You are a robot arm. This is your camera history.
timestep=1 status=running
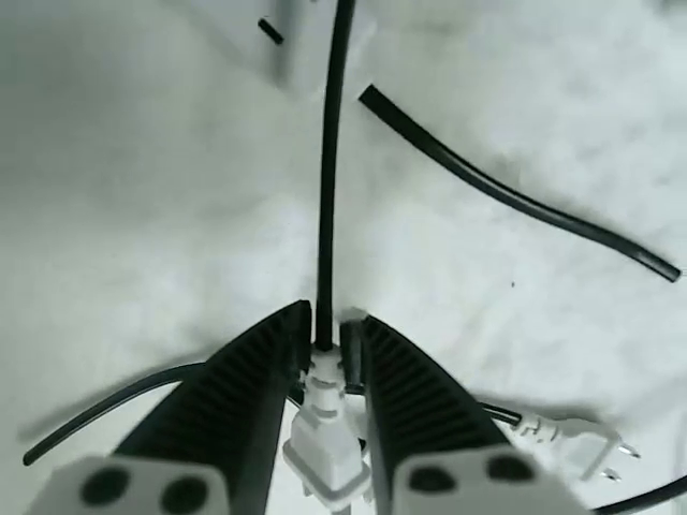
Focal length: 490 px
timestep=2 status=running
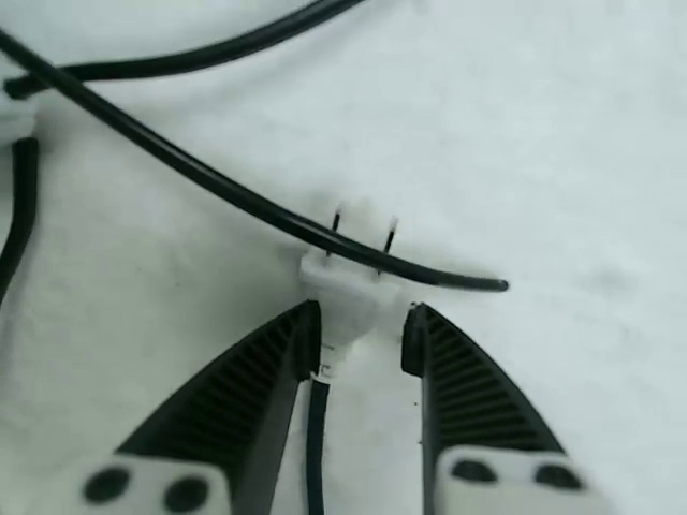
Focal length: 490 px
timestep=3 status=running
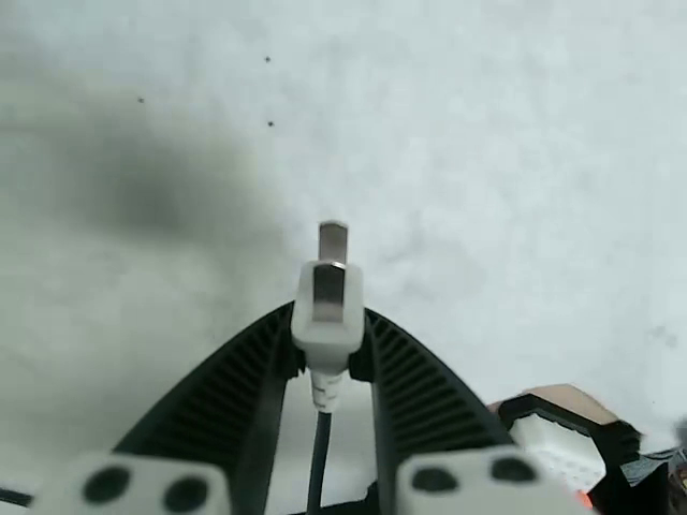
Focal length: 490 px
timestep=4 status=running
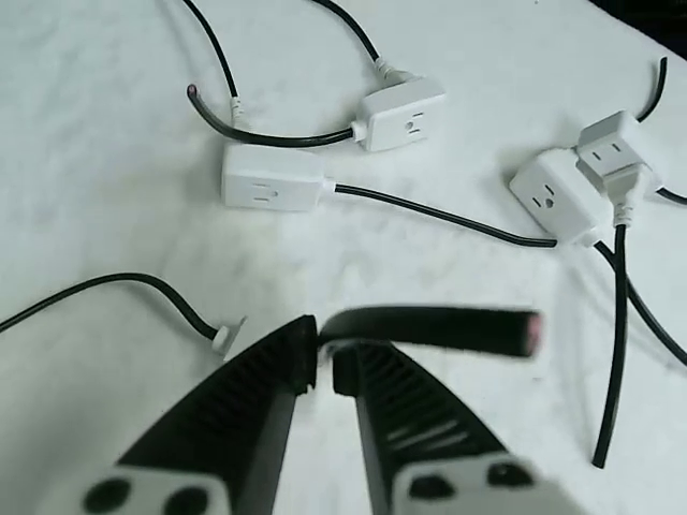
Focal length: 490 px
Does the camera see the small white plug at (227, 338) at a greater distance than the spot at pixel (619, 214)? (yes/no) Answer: No
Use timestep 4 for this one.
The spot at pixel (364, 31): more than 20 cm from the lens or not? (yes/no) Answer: Yes
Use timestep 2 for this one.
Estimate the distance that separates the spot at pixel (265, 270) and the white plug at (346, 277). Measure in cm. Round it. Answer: 2
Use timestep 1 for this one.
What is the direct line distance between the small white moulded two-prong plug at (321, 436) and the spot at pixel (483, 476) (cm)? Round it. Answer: 6
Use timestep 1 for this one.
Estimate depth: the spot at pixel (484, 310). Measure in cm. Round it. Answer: 17
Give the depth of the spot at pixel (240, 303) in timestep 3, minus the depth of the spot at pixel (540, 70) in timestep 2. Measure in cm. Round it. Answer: 6
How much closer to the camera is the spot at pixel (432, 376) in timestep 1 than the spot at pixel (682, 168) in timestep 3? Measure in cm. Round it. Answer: 3
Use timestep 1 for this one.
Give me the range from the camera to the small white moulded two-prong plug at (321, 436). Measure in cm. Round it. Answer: 13
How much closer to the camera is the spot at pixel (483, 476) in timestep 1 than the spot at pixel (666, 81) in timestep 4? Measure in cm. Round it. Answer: 27
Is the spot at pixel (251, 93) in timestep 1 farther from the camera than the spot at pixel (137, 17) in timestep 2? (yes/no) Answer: Yes
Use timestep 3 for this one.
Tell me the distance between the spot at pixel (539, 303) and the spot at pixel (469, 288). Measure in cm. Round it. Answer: 3
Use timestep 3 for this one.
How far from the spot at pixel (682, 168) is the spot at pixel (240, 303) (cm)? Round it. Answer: 13
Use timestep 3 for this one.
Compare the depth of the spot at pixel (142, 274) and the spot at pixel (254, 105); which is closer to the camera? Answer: spot at pixel (254, 105)
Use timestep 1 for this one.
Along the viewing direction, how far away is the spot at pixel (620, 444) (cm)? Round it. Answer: 20
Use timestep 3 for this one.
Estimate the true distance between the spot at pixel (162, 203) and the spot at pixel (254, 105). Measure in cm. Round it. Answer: 4
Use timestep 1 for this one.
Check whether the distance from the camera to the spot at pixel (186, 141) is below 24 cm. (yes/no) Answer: Yes
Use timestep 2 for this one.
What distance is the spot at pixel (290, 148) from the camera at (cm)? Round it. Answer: 11
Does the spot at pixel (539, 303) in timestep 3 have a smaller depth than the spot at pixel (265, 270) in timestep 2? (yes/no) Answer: No
